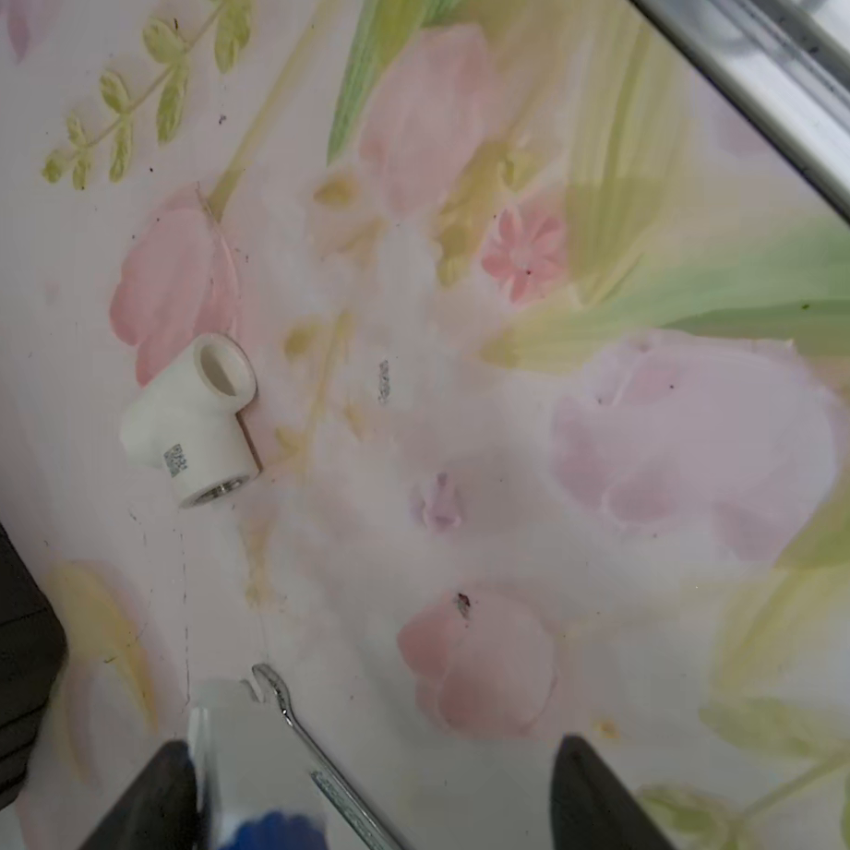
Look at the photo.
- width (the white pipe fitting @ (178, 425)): 0.06 metres
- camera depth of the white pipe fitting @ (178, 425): 0.26 metres
